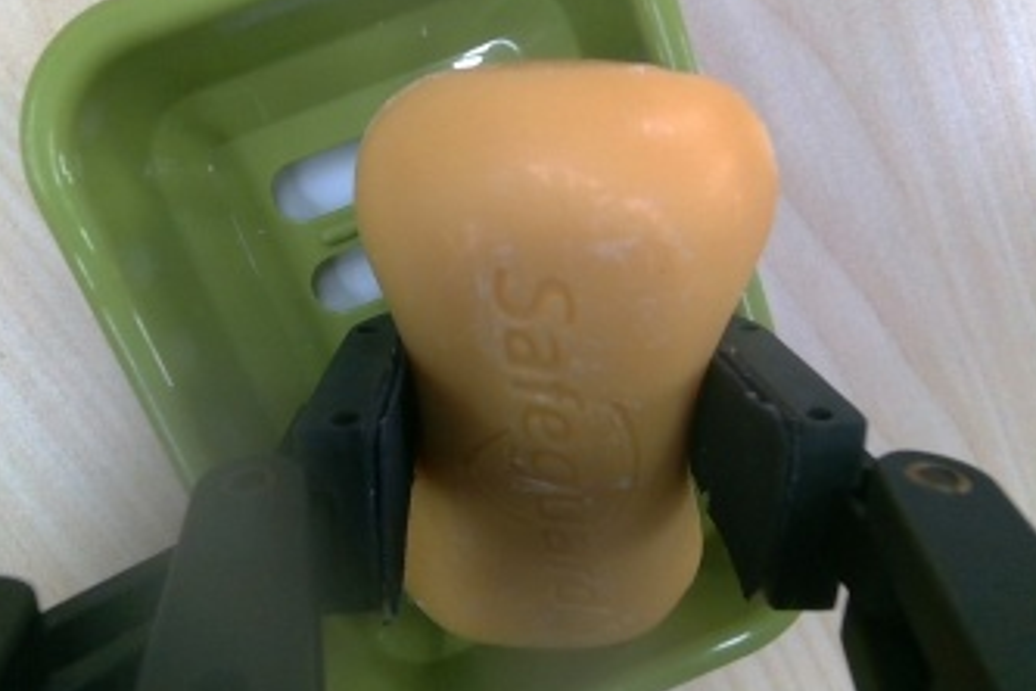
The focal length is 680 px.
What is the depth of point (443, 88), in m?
0.07
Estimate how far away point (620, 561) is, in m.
0.09
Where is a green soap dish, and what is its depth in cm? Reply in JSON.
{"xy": [216, 79], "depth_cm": 10.5}
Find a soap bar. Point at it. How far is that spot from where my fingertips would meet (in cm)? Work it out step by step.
Where the fingertips would meet: at (547, 362), depth ≈ 11.2 cm
Soap bar: at (570, 178), depth ≈ 6.8 cm
Ahead = object depth − fingertip depth = 6.8 − 11.2 = -4.4 cm
Right of the fingertips ≈ -0.1 cm
Down from the fingertips ≈ -2.1 cm
Straight-line distance = √(ahead² + right² + down²) = √((-4.4)² + (-0.1)² + (-2.1)²) = 4.9 cm
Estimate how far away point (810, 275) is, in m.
0.14
